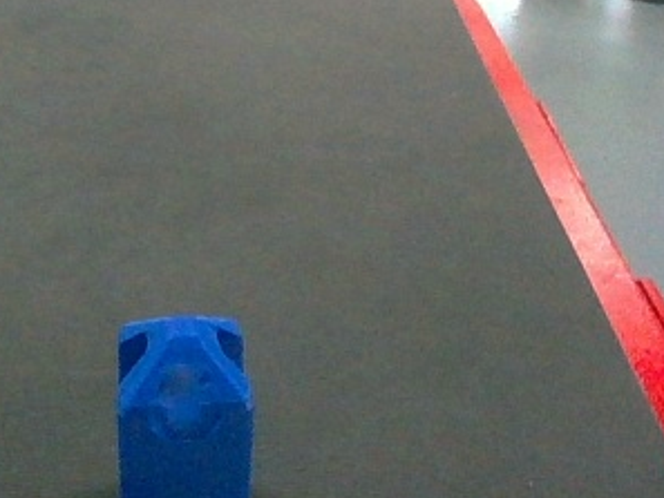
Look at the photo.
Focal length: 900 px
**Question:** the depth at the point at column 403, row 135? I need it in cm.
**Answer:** The point at column 403, row 135 sits about 71.4 cm away.

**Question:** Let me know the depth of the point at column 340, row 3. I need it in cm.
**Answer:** Somewhere near 99.4 cm.

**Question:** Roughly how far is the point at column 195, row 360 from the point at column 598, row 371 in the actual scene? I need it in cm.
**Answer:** Just about 24.5 cm.

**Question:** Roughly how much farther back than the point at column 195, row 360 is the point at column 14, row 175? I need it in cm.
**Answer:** I'd say 29.8 cm.

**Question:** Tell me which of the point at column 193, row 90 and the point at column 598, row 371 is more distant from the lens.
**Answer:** The point at column 193, row 90 is deeper.

